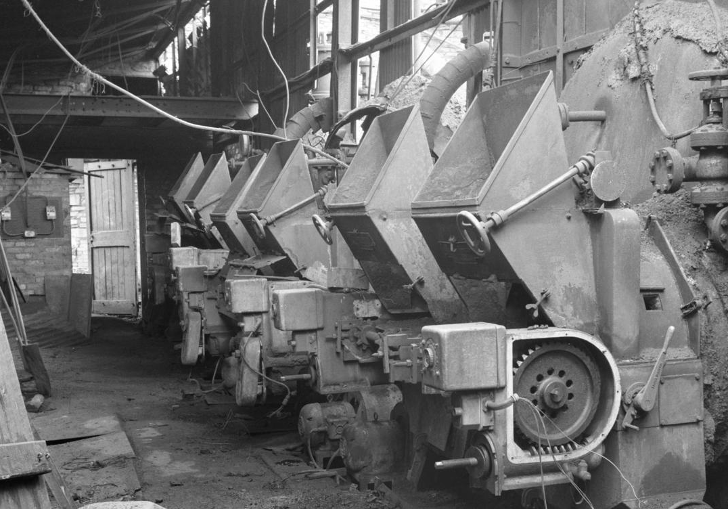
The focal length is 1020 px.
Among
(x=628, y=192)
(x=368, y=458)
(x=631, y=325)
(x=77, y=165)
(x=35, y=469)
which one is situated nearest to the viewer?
(x=35, y=469)

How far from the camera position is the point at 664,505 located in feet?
15.2

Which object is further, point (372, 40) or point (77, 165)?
point (77, 165)

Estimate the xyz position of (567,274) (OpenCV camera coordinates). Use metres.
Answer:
(0.95, 0.09, 4.73)

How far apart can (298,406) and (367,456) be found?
270 cm

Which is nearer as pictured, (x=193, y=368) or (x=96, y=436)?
(x=96, y=436)

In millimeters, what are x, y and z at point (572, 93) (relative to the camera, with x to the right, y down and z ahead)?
(1409, -1089, 6924)

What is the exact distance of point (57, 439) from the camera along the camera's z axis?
832cm

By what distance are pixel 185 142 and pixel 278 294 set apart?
10738mm

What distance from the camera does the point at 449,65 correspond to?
6791mm

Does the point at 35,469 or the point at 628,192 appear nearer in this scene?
the point at 35,469

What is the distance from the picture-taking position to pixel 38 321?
16.5 meters

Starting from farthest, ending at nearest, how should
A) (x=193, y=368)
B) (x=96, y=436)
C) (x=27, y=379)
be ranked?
(x=193, y=368), (x=27, y=379), (x=96, y=436)

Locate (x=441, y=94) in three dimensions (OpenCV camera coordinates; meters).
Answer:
(0.51, -1.04, 6.73)

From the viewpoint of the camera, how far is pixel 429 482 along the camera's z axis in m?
6.69

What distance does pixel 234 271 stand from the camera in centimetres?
963

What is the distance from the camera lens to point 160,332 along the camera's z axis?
15.8m

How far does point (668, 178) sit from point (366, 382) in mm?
2861

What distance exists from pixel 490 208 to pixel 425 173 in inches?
64.3

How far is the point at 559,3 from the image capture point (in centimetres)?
808

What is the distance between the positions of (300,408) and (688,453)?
496cm

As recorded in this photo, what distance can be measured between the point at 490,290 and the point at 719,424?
136 cm

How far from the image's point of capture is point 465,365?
431 cm
